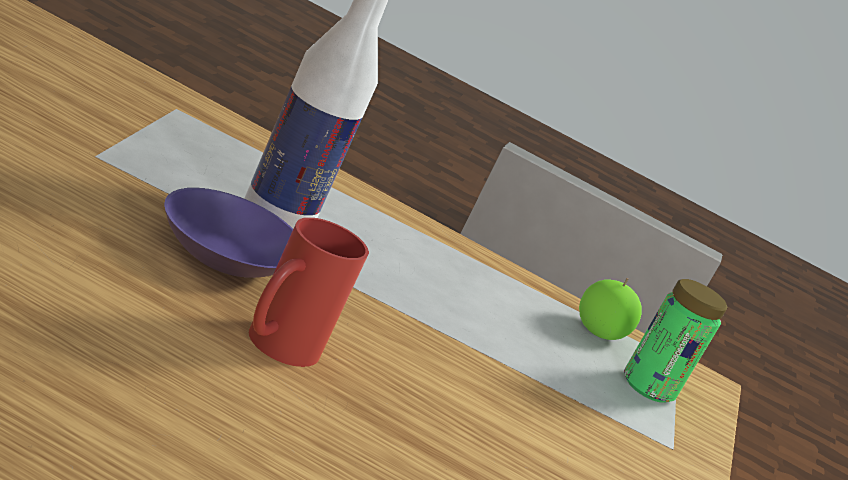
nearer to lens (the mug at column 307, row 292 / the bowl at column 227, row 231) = The mug
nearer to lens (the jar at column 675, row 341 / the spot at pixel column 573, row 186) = The jar at column 675, row 341
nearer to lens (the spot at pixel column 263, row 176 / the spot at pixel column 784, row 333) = The spot at pixel column 263, row 176
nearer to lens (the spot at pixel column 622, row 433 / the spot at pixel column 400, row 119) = The spot at pixel column 622, row 433
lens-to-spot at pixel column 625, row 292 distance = 4.8 feet
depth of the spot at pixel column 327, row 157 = 4.2 feet
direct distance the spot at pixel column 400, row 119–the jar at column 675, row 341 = 12.4 feet
